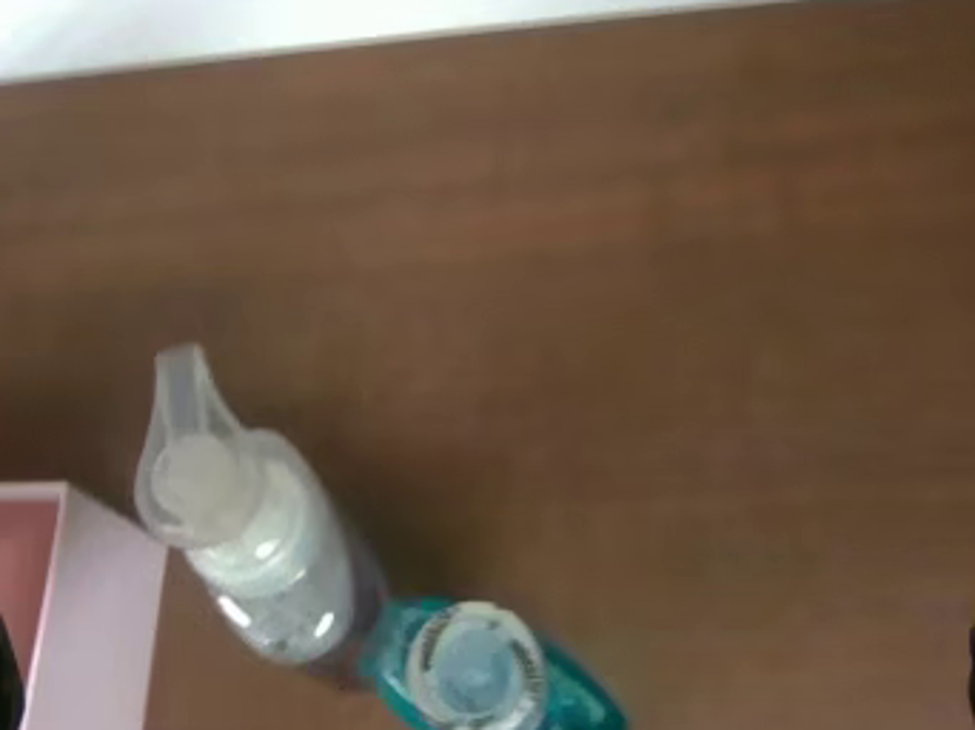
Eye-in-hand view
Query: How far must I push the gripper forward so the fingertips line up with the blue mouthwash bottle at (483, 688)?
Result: 83mm
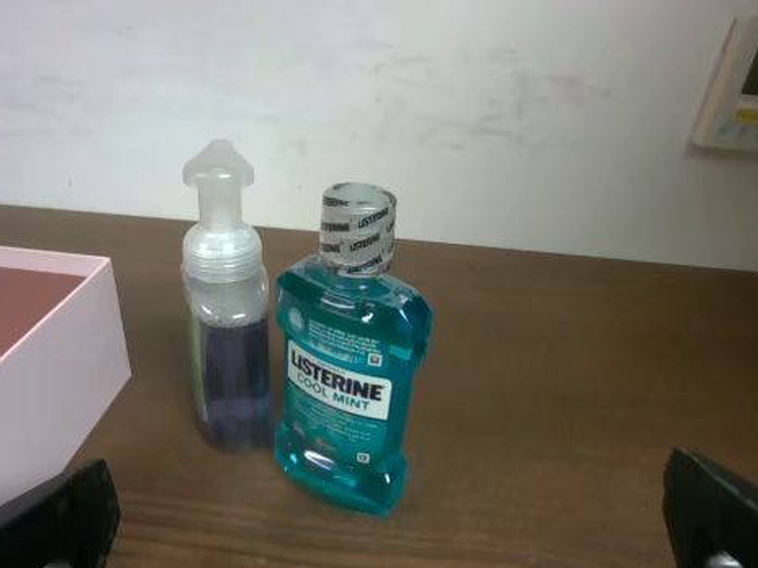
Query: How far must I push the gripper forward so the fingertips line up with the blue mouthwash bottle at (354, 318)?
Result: 132mm
